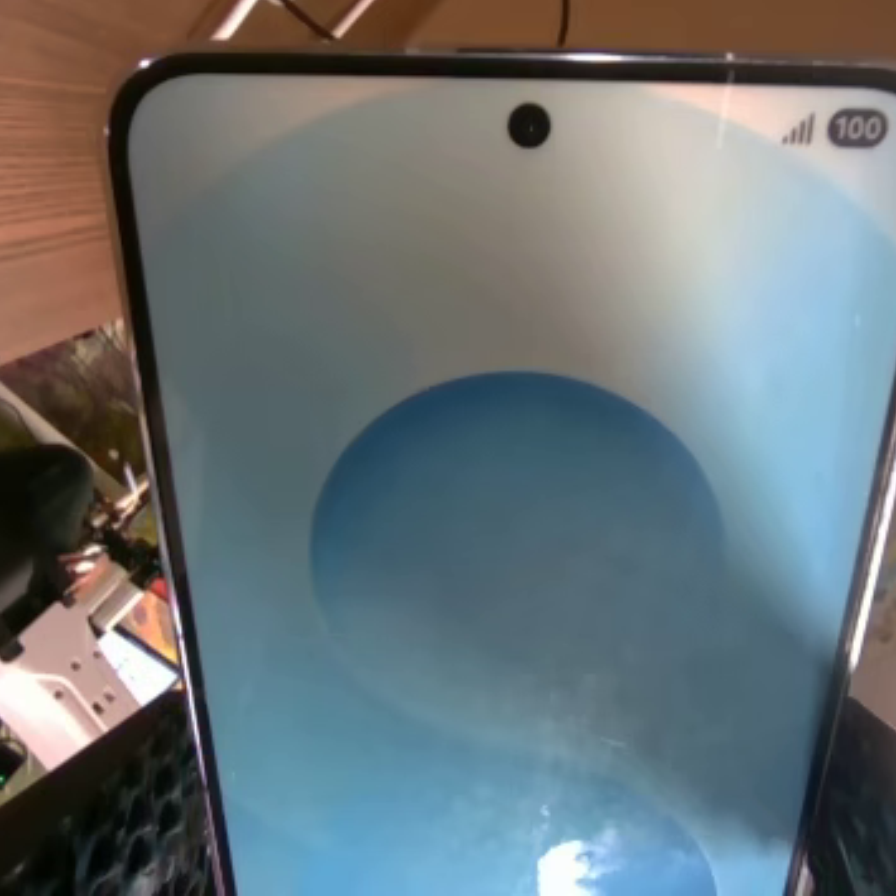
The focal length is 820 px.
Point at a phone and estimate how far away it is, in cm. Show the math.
Pixel: (528, 286)
Endpoints: (155, 474), (894, 474)
Size in the image = 894 - 155 = 739 px
Physical size ~ 7.0 cm
Depth = focal length * physical size / size in the image = 820 * 7.0 / 739 = 7.8 cm
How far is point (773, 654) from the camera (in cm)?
8.2
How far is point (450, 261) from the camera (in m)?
0.071
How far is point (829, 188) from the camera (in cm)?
6.8
